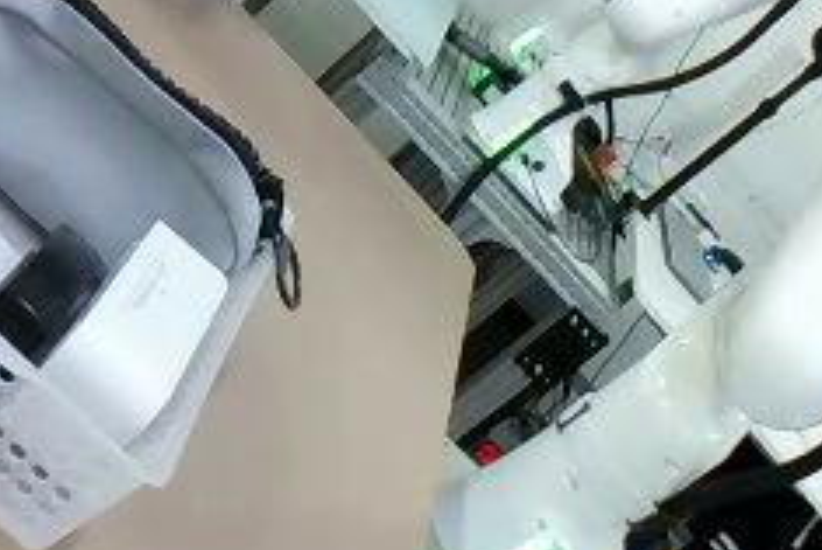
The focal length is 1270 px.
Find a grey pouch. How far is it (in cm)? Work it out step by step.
Location: (43, 96)
Edges: (70, 225), (184, 96)
Size in the image = √((184 − 70)² + (225 − 96)²) = 172 px
Physical size ≈ 8.6 cm
Depth = focal length × physical size / size in the image = 1270 × 8.6 / 172 = 63.5 cm
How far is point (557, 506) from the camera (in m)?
1.051
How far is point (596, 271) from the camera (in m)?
1.995
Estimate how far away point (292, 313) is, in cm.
81.0
